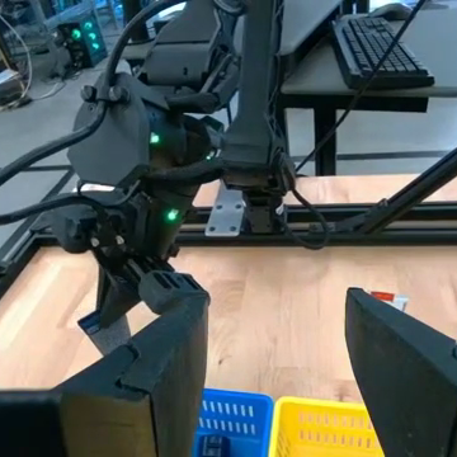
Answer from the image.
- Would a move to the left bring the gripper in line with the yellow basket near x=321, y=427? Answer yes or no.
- No.
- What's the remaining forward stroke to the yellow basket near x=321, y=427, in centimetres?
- About 17.2 cm.
